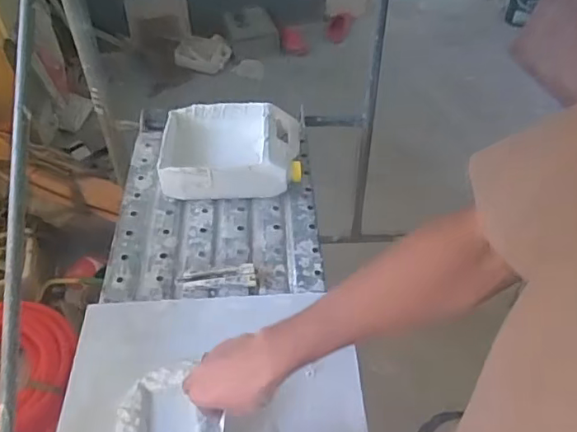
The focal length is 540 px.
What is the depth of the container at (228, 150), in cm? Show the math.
Edge pixels: (159, 150), (299, 150)
True size ≈ 28.6 cm
Size in pixels = 299 - 159 = 140 px
Distance from the camera = focal length * true size / size in pixels = 540 * 28.6 / 140 = 110.3 cm
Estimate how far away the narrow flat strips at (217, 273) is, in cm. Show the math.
Edge pixels: (180, 277), (256, 277)
True size ≈ 13.1 cm
Size in pixels = 256 - 180 = 76 px
Distance from the camera = focal length * true size / size in pixels = 540 * 13.1 / 76 = 93.1 cm
